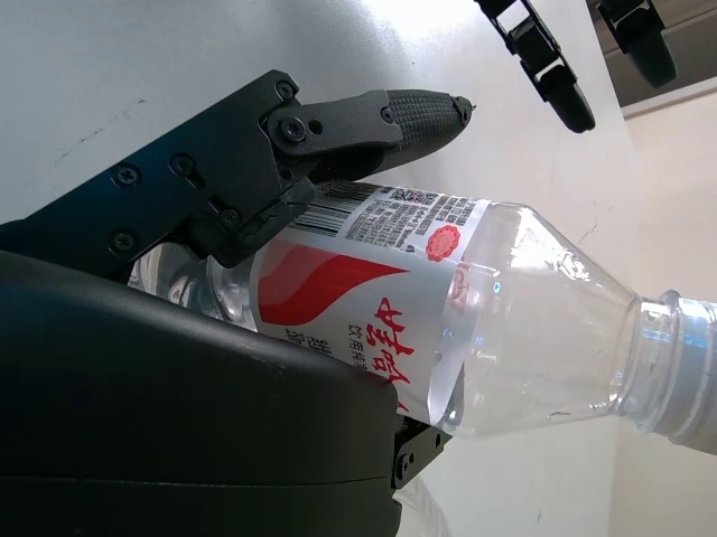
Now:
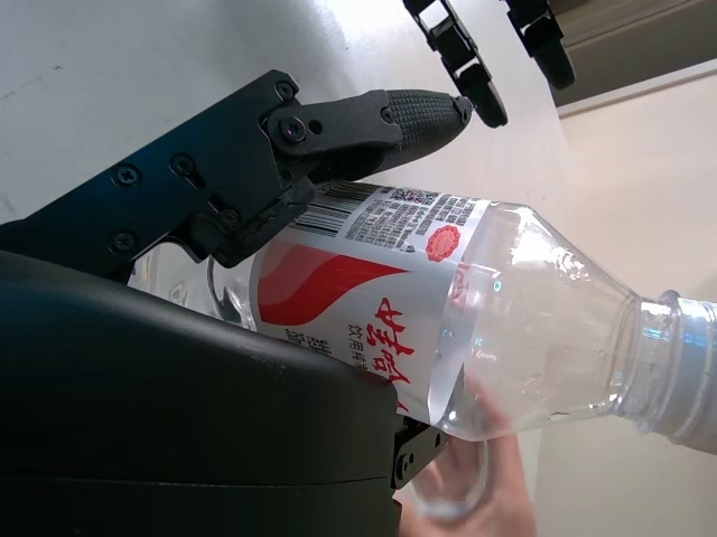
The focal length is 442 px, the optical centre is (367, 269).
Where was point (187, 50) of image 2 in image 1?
[263, 72]
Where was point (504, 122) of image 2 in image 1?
[591, 126]
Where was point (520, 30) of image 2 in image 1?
[612, 25]
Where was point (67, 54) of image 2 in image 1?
[150, 85]
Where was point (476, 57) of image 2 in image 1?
[560, 58]
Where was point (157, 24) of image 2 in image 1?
[234, 47]
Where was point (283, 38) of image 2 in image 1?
[355, 52]
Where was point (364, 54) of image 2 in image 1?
[433, 63]
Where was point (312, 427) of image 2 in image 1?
on the gripper
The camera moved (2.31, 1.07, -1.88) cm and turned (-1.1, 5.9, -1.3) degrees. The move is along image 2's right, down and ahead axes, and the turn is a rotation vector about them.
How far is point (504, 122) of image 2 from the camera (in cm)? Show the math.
Match in image 1: (591, 126)
Lens distortion: small
Without the rotation = (591, 126) rotated by (1.1, -5.9, 1.3) degrees = (541, 128)
Parallax in x = 541 - 504 = 37 px
Pixels from centre = 541 - 367 = 174 px
Depth = (focal length * move right - pixels from centre * move ahead) / parallax = (442 * 2.31 - 174 * (-1.88)) / 37 = (1021.02 - (-327.12)) / 37 = 1348.14 / 37 = 36.4 cm
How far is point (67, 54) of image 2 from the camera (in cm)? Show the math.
Match in image 1: (150, 85)
Lens distortion: small
Without the rotation = (150, 85) rotated by (1.1, -5.9, 1.3) degrees = (93, 58)
Parallax in x = 93 - 67 = 26 px
Pixels from centre = 93 - 367 = -274 px
Depth = (focal length * move right - pixels from centre * move ahead) / parallax = (442 * 2.31 - (-274) * (-1.88)) / 26 = (1021.02 - 515.12) / 26 = 505.9 / 26 = 19.5 cm
